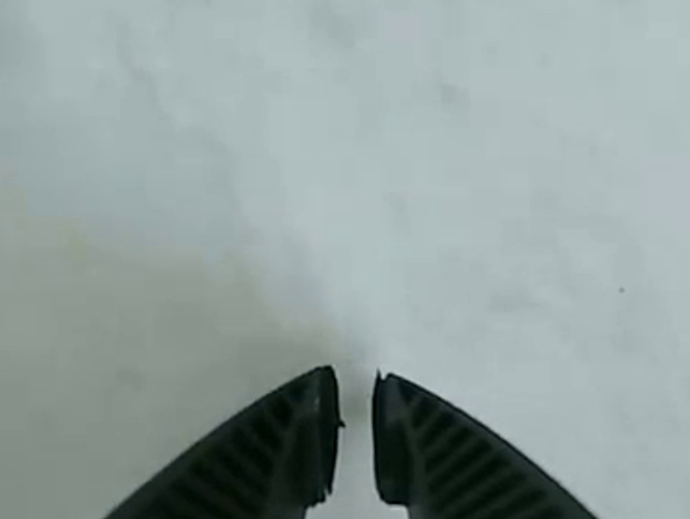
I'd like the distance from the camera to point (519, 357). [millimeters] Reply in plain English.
Along the camera's viewing axis, point (519, 357) is 159 mm out.
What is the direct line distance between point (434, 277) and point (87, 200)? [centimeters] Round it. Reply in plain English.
In the real scene, point (434, 277) and point (87, 200) are separated by 6 cm, point to point.
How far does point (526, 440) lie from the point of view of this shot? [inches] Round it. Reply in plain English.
From where the picture was taken, point (526, 440) is about 6 in away.
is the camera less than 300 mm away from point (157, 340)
Yes.
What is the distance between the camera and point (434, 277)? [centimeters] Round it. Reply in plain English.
In camera coordinates, point (434, 277) has a depth of 15 cm.
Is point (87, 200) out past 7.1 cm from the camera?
Yes.
